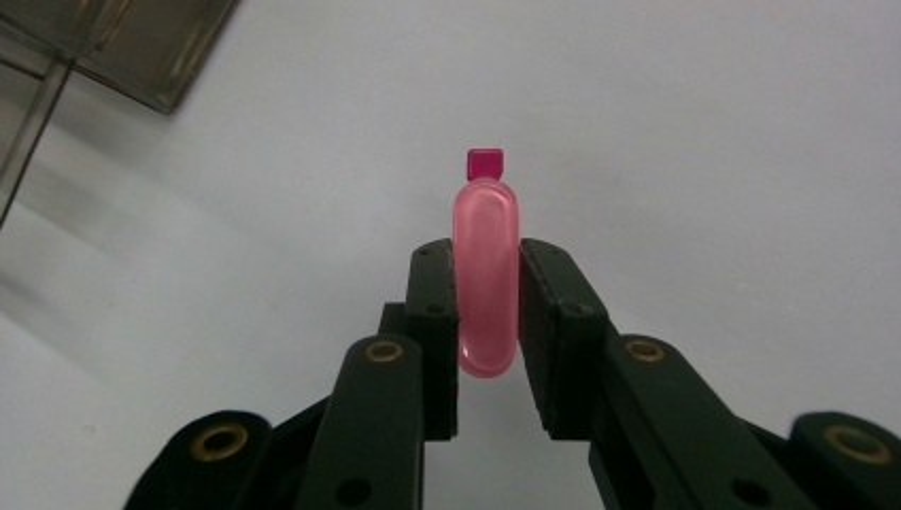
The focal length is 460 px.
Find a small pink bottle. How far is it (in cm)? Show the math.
Pixel: (485, 209)
Endpoints: (485, 149), (485, 377)
Size in the image = 377 − 149 = 228 px
Actual size ≈ 4.8 cm
Depth = focal length × actual size / size in the image = 460 × 4.8 / 228 = 9.7 cm
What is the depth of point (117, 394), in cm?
15.7
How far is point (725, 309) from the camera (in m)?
0.14
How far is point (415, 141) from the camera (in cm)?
15.6
